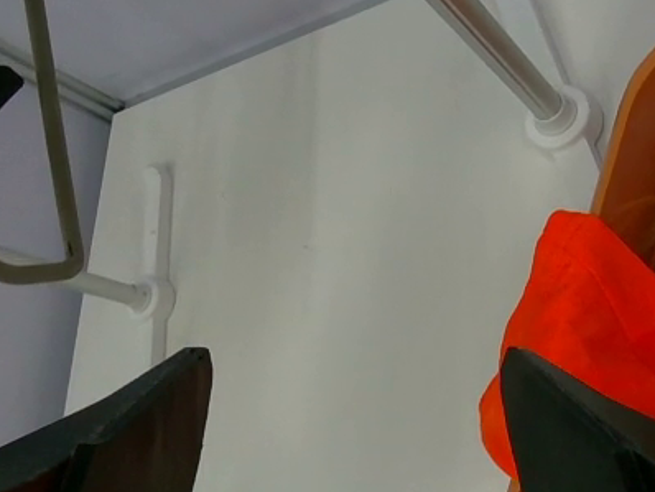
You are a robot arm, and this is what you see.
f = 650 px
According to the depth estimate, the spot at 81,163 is 0.996 m from the camera.
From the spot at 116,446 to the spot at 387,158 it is 0.585 m.
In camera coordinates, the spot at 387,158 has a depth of 0.660 m.
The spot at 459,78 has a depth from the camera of 0.634 m.
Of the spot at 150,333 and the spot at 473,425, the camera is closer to the spot at 473,425.
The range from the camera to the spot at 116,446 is 0.095 m.
